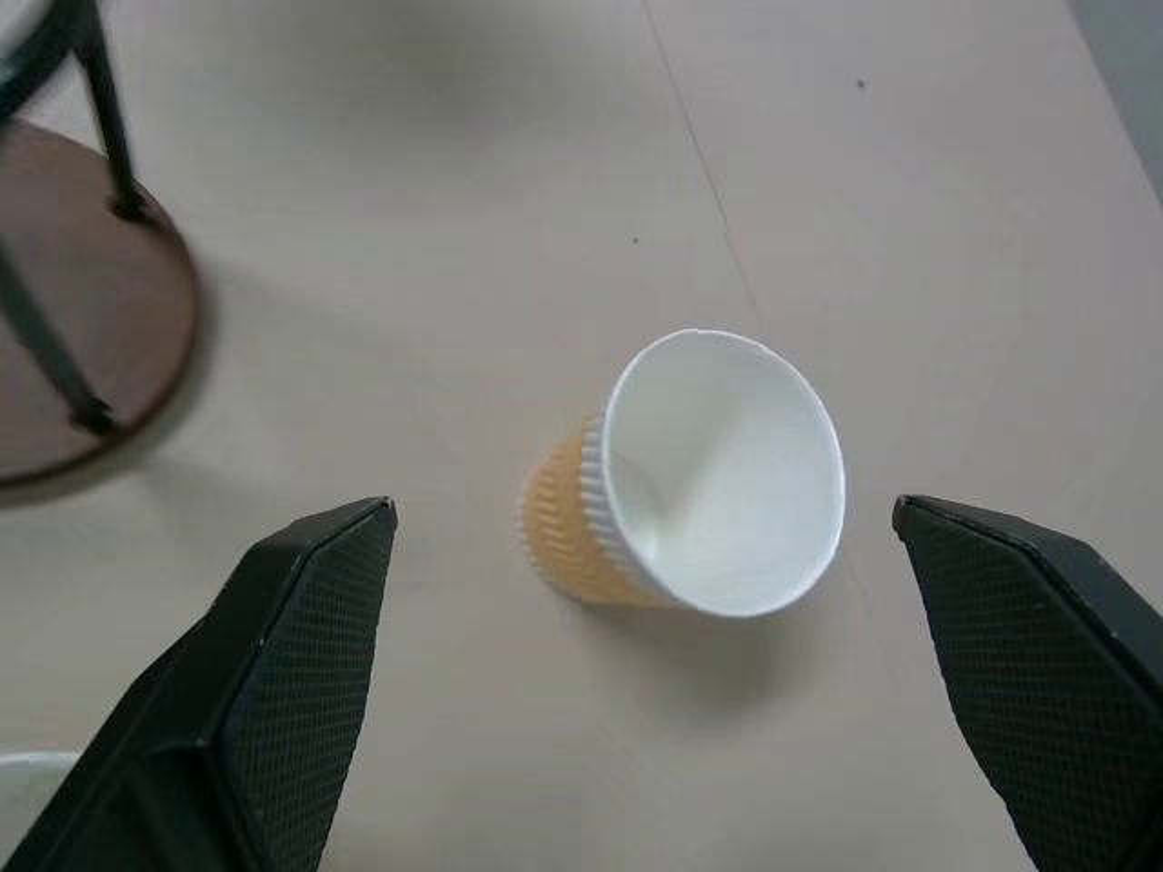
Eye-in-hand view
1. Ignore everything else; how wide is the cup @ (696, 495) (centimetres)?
About 8.8 cm across.
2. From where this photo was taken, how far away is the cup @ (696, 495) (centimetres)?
Close to 25.2 cm.
